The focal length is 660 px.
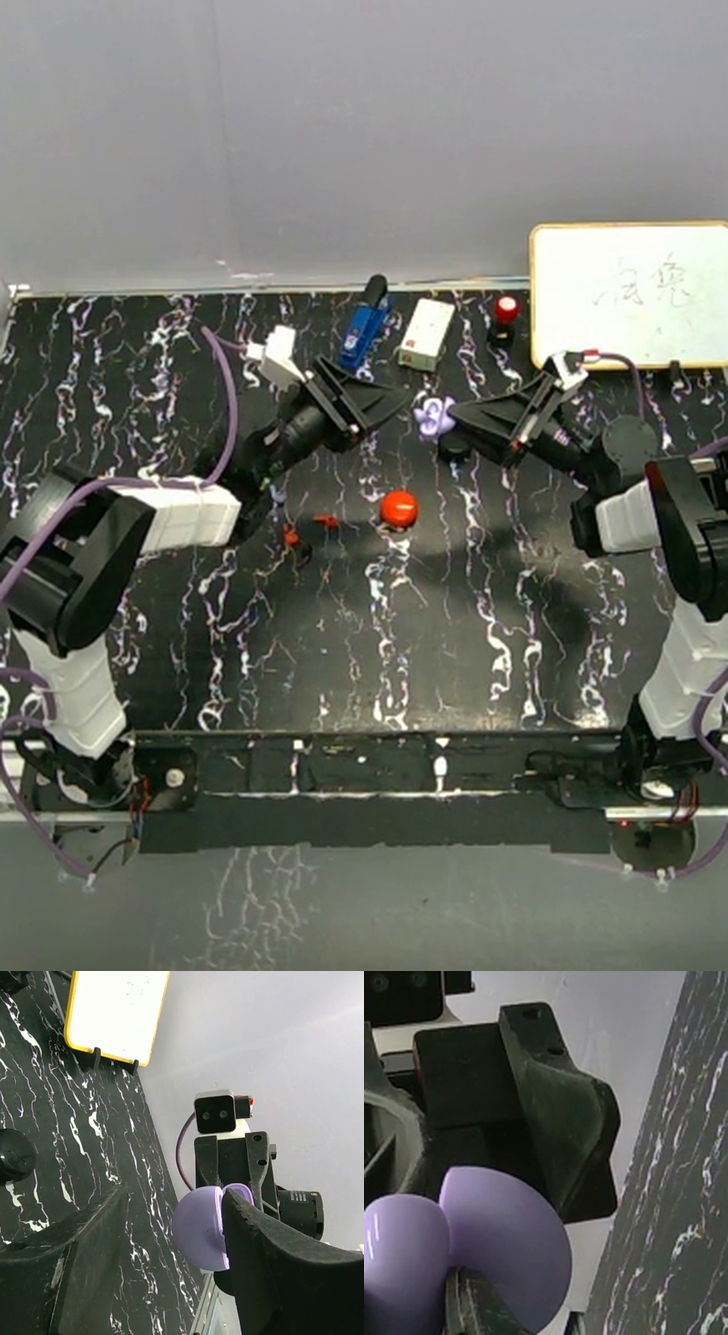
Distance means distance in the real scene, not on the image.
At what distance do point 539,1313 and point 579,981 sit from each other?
2.258ft

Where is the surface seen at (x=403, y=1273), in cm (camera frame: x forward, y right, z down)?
(12.6, -2.8, 2.4)

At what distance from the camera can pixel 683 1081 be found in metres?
0.69

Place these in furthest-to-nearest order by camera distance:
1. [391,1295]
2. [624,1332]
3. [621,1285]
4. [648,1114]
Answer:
1. [648,1114]
2. [621,1285]
3. [624,1332]
4. [391,1295]

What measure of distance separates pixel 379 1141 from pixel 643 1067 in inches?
23.75

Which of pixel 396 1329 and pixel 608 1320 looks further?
pixel 608 1320

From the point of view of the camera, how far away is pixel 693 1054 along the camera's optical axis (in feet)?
2.23

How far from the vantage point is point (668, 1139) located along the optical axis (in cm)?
68.9

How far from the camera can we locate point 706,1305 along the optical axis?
1.621 feet

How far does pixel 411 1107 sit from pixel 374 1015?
12.5 centimetres

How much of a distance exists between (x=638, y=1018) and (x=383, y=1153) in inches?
24.66

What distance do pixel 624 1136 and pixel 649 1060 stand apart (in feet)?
0.31

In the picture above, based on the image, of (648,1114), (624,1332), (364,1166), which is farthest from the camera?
(648,1114)

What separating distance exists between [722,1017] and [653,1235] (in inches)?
8.22

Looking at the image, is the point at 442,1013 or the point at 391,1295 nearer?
the point at 391,1295

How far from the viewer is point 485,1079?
11.01 inches

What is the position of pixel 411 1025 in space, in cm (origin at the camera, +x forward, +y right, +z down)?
(31.0, -6.3, -6.0)

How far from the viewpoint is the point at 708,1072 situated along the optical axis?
621mm

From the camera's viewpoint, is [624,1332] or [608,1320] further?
[608,1320]

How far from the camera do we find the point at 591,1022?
0.81m

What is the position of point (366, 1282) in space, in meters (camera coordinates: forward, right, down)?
(0.126, -0.035, 0.025)

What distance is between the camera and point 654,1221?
26.19 inches

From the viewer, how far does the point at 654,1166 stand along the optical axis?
2.340 ft
